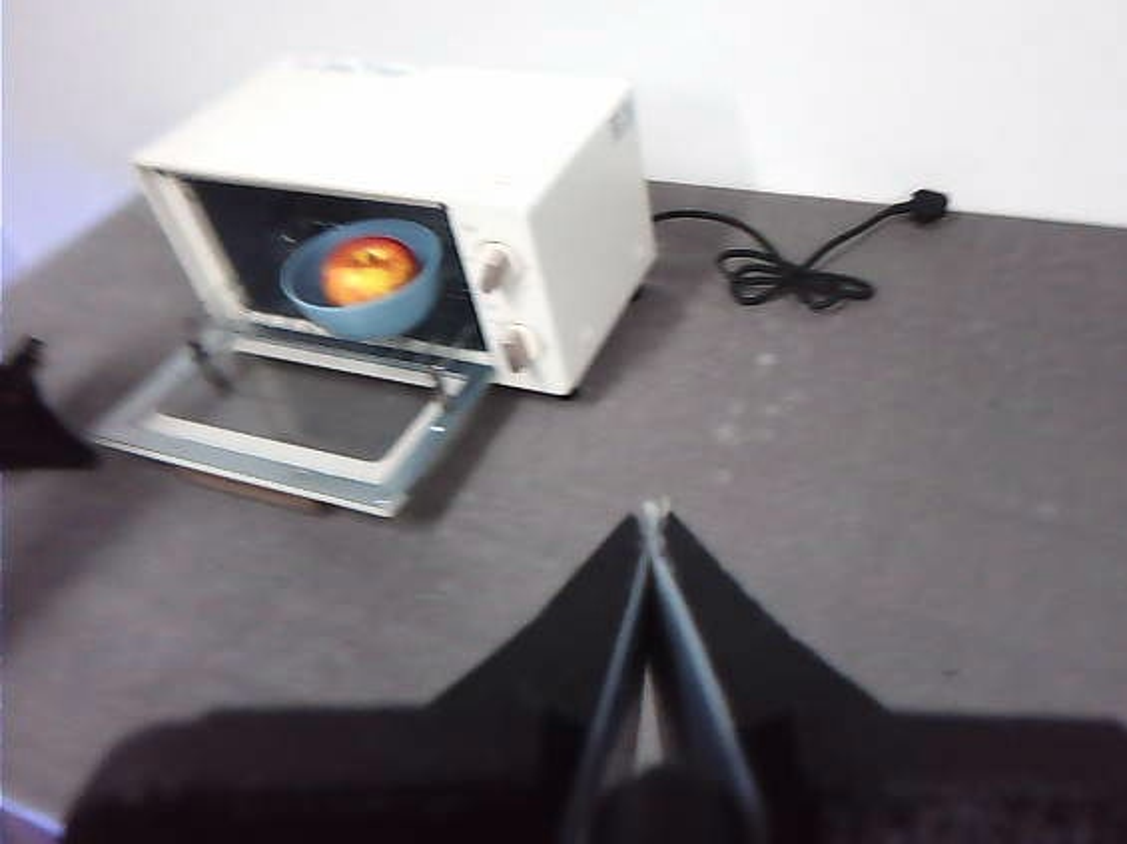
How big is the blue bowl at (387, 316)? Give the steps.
Actual span ≈ 12.6 cm
Edges: (280, 279), (439, 279)
Apparent span = 439 − 280 = 159 px
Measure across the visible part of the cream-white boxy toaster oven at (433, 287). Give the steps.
Actual span ≈ 38.3 cm
Edges: (175, 250), (619, 315)
Apparent span = √((619 − 175)² + (315 − 250)²) = 449 px
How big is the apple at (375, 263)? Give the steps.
Actual span ≈ 7.5 cm
Edges: (322, 282), (411, 252)
Apparent span = √((411 − 322)² + (282 − 252)²) = 94 px
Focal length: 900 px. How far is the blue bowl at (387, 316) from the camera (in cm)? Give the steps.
Distance from the camera = focal length × actual span / apparent span = 900 × 12.6 / 159 = 71.3 cm
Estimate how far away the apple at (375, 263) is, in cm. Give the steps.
Distance from the camera = focal length × actual span / apparent span = 900 × 7.5 / 94 = 71.8 cm
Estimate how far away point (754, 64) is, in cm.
88.4
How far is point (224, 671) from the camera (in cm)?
58.8
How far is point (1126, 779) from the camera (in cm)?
5.3
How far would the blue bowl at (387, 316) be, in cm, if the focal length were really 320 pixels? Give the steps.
Distance from the camera = focal length × actual span / apparent span = 320 × 12.6 / 159 = 25.4 cm
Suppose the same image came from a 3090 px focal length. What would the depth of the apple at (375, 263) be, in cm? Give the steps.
Distance from the camera = focal length × actual span / apparent span = 3090 × 7.5 / 94 = 246.5 cm
